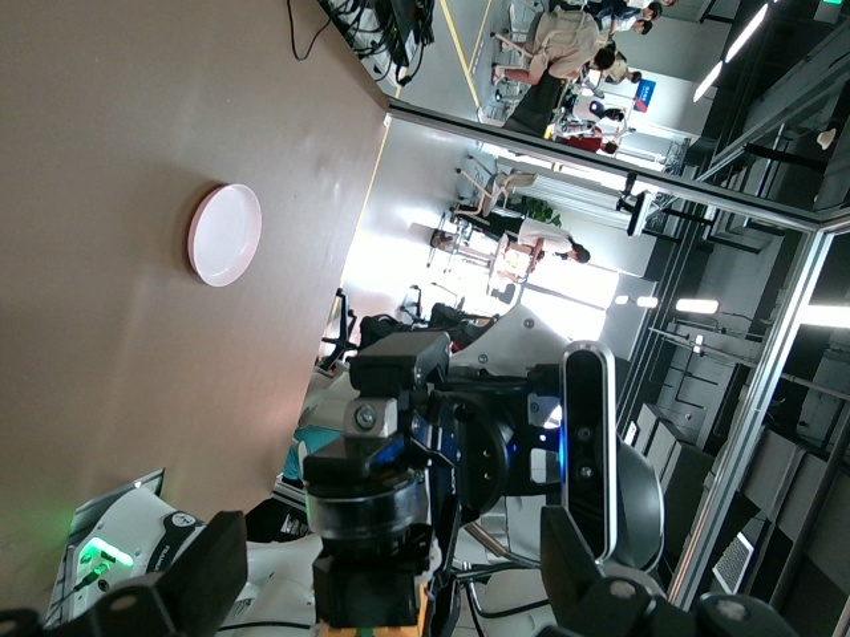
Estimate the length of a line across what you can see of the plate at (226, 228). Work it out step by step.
Physical size ≈ 17.5 cm
Edge pixels: (212, 284), (236, 185)
Size in the image = √((236 − 212)² + (284 − 185)²) = 102 px
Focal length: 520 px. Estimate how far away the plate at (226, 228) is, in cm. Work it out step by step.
Depth = focal length × physical size / size in the image = 520 × 17.5 / 102 = 89.2 cm
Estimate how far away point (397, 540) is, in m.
0.235
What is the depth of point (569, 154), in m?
1.301
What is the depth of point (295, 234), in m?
1.135
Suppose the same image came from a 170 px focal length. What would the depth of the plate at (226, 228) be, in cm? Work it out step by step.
Depth = focal length × physical size / size in the image = 170 × 17.5 / 102 = 29.2 cm
